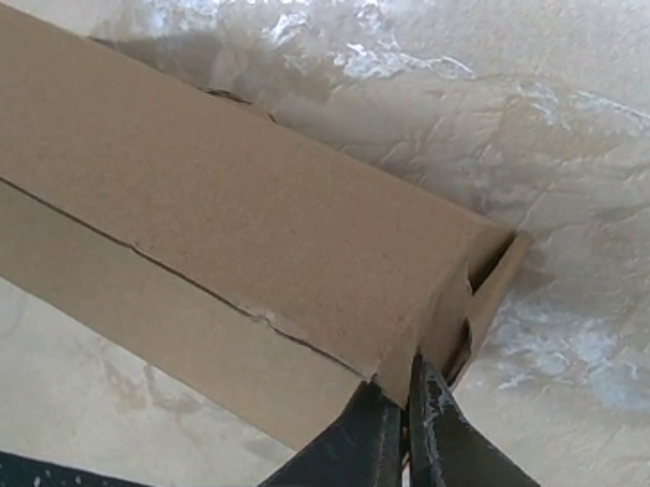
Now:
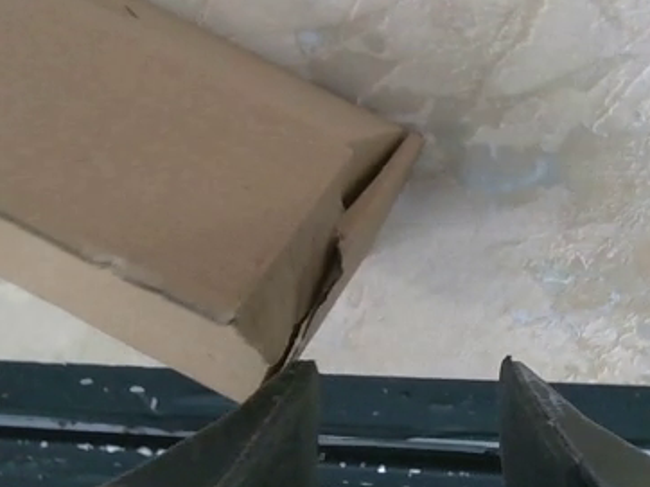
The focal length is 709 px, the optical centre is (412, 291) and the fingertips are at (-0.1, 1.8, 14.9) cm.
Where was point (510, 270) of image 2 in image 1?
[635, 485]
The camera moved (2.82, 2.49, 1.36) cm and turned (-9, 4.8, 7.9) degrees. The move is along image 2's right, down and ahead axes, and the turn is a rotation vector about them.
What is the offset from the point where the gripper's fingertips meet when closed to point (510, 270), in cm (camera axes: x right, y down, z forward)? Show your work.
Same point in image 1: (635, 485)
Lens distortion: small
With the camera's turn undone = (635, 485) rotated by (9, -4.8, -7.9) degrees = (582, 340)
Parallax in x = 582 - 510 = 72 px
Pixels from centre = 582 - 412 = 170 px
Depth = (focal length × move right - pixels from centre × move ahead) / parallax = (709 × 2.82 - 170 × 1.36) / 72 = (1999.38 - 231.2) / 72 = 1768.18 / 72 = 24.6 cm
Right of the camera = (x - centre x) × depth / focal length = (510 - 412) × 24.6 / 709 = 3.4 cm
Down from the camera = (y - centre y) × depth / focal length = (270 - 291) × 24.6 / 709 = -0.7 cm
Offset = (right, down, depth) - fingertips = (3.4, -0.7, 24.6) - (-0.1, 1.8, 14.9) = (3.5, -2.5, 9.7) cm
Between the fingers? no
